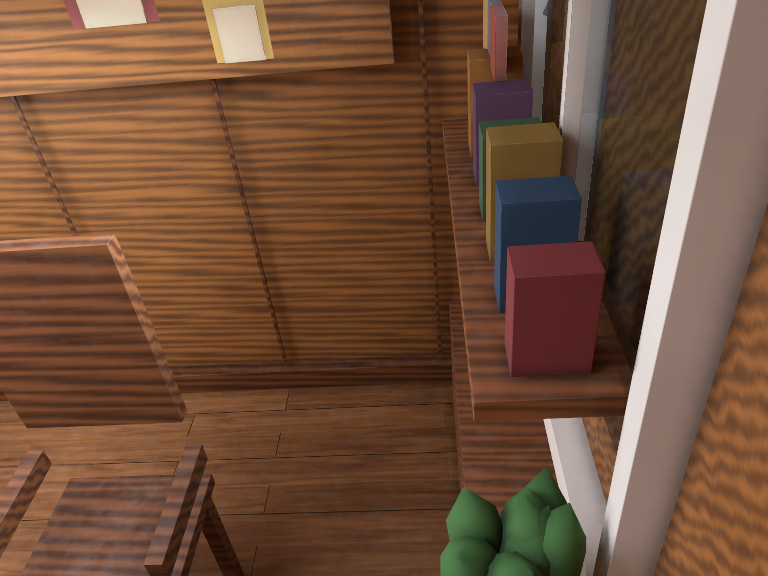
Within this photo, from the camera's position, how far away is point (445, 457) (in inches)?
106.18

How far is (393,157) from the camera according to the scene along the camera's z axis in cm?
243.0

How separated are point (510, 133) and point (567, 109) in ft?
0.39

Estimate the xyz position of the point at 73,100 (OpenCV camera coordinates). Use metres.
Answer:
(-1.153, -0.696, 2.334)

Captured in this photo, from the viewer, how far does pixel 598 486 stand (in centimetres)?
144.5

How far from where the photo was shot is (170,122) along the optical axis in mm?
2373

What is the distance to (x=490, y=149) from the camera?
4.084 feet

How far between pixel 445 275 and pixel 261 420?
3.631 ft

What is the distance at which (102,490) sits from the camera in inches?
79.68

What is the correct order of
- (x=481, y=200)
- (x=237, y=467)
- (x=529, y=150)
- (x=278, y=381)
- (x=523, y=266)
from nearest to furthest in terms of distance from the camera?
(x=523, y=266) < (x=529, y=150) < (x=481, y=200) < (x=237, y=467) < (x=278, y=381)

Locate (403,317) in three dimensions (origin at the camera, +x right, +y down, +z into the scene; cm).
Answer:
(9.0, 13.7, 290.9)

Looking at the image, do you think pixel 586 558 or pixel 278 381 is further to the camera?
pixel 278 381

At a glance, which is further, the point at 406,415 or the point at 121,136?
the point at 406,415

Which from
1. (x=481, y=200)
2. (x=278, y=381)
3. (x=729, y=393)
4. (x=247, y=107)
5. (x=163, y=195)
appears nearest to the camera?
(x=729, y=393)

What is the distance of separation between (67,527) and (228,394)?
4.046ft

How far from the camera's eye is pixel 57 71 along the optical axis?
7.117 ft

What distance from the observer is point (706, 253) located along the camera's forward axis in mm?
703

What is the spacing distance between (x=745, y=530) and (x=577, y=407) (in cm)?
34.8

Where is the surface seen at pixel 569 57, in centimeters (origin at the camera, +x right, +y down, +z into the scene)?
(35.2, -43.7, 119.2)

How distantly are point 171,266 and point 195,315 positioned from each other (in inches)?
11.18

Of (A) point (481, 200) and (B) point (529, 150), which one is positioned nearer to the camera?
(B) point (529, 150)

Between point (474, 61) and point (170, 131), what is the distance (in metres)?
1.28

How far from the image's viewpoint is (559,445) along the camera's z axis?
5.075ft
